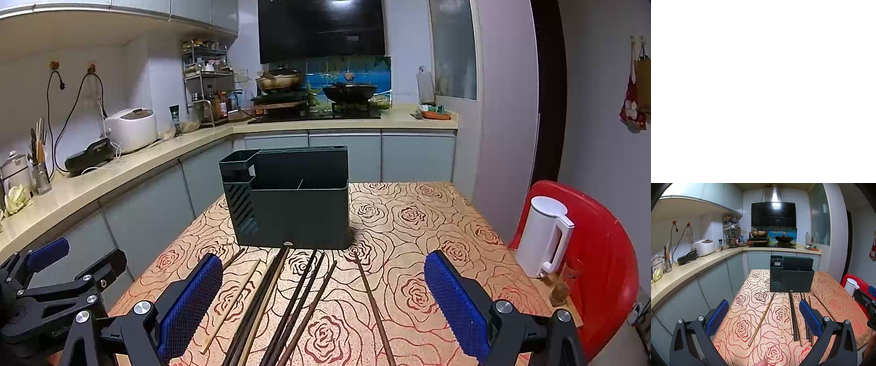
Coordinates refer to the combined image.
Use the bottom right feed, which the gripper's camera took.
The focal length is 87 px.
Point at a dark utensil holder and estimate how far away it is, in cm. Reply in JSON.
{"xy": [791, 276], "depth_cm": 36.7}
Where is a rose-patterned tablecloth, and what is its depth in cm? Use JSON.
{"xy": [742, 323], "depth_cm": 25.1}
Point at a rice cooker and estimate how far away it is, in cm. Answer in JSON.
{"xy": [703, 247], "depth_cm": 81.6}
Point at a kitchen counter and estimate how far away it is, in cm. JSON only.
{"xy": [693, 270], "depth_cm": 43.7}
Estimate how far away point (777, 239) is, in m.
1.318
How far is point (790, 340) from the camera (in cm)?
18.9
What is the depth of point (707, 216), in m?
0.862
